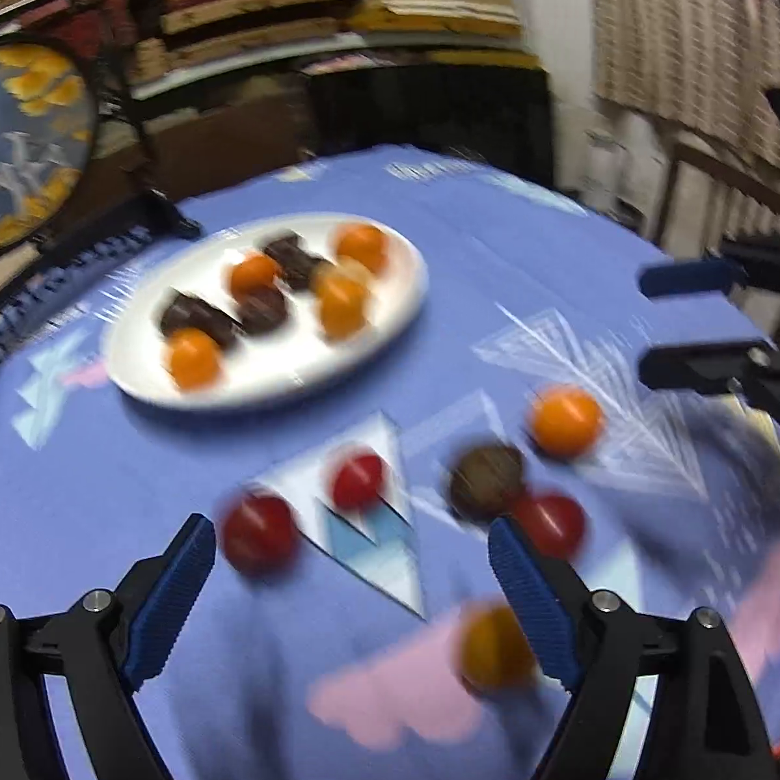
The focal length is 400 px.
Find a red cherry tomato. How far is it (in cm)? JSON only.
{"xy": [358, 481], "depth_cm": 17.9}
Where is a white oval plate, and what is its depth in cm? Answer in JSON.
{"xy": [141, 355], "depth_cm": 28.0}
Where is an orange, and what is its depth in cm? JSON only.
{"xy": [192, 355], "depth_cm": 23.8}
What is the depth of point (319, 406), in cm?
24.1
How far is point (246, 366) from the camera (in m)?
0.268
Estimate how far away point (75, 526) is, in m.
0.204
